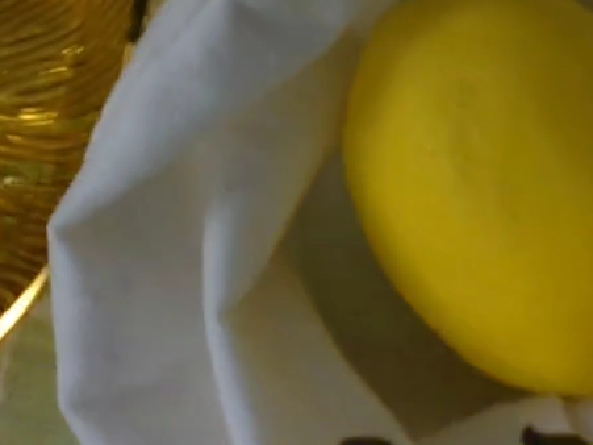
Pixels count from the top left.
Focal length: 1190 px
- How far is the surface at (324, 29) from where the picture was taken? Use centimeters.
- approx. 20.6cm
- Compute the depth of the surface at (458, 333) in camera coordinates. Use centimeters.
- approx. 23.0cm
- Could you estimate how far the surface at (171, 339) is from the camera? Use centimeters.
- approx. 21.1cm
